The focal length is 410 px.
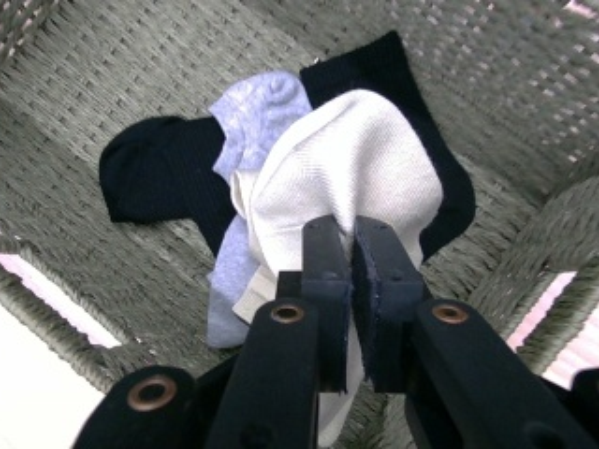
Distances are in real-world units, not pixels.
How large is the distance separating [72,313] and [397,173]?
0.597 ft

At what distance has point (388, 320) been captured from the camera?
79mm

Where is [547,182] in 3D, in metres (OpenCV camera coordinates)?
(0.168, -0.028, 0.270)

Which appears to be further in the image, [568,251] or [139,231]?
[139,231]

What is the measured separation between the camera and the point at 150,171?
282 mm

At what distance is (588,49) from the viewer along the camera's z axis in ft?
0.61

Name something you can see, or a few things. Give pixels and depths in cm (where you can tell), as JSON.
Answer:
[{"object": "cream sock", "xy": [352, 169]}, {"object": "black sock", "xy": [158, 167], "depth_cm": 28.2}, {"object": "pale blue-grey sock", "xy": [253, 113], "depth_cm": 26.8}]

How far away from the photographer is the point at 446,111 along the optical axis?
280mm

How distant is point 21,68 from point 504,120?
35.4 centimetres

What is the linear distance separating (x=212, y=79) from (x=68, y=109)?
0.11 metres

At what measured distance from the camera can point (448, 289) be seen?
0.27 m

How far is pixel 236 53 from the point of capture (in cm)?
29.6

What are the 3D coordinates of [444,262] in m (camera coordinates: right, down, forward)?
(0.098, 0.026, 0.272)

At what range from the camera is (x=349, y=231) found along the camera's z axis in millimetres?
113

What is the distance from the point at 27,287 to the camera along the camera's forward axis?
188 millimetres

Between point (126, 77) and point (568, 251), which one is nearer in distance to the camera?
point (568, 251)

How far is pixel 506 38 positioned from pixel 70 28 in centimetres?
30.1
